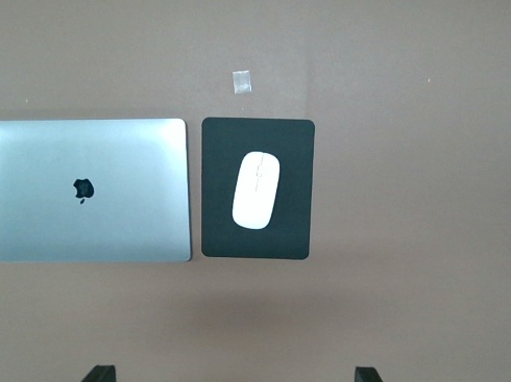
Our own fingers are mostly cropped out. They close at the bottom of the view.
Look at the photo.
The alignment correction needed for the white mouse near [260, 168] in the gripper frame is 0.7 cm to the right and 10.6 cm up.
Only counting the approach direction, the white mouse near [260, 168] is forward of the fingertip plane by 43.5 cm.
